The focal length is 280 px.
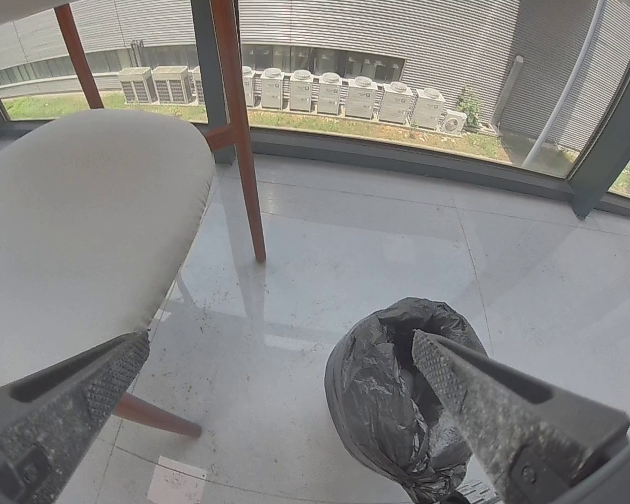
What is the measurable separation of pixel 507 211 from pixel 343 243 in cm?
60.3

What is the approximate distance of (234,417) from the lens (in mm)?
498

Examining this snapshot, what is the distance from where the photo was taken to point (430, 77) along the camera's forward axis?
2.294ft

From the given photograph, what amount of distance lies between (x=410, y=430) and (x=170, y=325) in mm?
477

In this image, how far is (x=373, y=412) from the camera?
0.331 m

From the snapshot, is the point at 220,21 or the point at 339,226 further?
the point at 339,226

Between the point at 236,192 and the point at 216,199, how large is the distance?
0.216 ft

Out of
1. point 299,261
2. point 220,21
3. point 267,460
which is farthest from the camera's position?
point 299,261

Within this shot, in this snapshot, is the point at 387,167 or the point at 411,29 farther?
the point at 387,167

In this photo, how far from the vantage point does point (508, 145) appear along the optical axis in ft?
2.747

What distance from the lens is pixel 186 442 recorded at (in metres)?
0.454

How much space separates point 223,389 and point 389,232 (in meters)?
0.554

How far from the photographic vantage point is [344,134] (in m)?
0.859

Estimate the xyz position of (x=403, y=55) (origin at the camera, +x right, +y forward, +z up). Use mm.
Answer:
(268, 656, 535)

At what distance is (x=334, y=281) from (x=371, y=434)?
375mm

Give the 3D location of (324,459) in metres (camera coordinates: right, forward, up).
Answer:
(0.028, 0.480, -0.393)

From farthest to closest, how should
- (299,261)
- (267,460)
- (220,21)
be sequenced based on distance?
(299,261) → (267,460) → (220,21)

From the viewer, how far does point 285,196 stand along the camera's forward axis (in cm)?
78.0

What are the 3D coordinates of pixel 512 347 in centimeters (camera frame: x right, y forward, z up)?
(48.9, 62.3, -24.7)

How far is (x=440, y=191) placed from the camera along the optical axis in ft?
2.835

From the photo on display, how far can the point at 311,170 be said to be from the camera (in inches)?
33.36

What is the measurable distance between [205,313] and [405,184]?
68.6 cm

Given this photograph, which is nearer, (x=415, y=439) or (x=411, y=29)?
(x=415, y=439)
